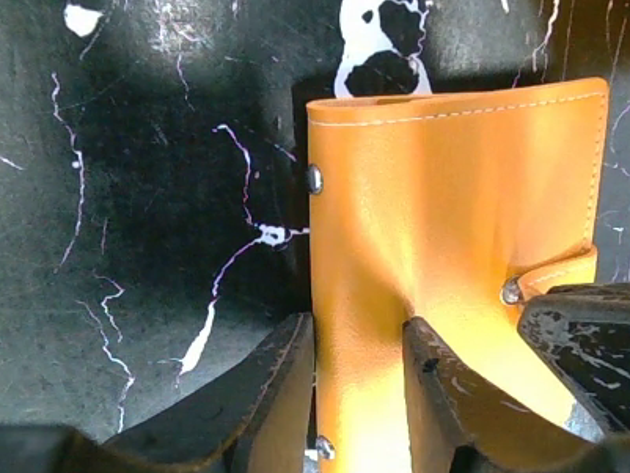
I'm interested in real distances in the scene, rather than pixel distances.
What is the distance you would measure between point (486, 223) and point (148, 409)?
0.09 m

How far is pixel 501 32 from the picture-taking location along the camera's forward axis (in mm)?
144

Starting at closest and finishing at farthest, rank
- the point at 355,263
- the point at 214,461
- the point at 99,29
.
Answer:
the point at 214,461 → the point at 99,29 → the point at 355,263

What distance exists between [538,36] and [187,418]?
122 mm

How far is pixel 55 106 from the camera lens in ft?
0.39

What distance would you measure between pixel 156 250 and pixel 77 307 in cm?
2.0

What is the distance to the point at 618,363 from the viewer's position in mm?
121

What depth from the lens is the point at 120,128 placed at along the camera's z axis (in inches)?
4.83

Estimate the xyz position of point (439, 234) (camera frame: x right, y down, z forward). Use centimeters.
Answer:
(2.9, 0.0, 14.1)

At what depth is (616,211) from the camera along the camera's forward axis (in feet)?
0.59

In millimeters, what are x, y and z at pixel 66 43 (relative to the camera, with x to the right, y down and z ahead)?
(-45, -35, 114)

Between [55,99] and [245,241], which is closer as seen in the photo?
[55,99]

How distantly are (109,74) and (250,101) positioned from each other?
0.03 m

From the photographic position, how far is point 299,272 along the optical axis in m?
0.15

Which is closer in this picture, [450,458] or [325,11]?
[450,458]

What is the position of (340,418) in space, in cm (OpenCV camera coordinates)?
(0.6, 4.6, 15.5)

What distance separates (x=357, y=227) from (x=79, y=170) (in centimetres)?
5.7

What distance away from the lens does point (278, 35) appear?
12.7 cm

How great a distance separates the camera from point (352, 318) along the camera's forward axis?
0.14 m

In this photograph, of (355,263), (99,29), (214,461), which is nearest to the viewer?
(214,461)

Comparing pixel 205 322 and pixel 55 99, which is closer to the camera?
pixel 55 99

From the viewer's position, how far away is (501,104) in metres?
0.14
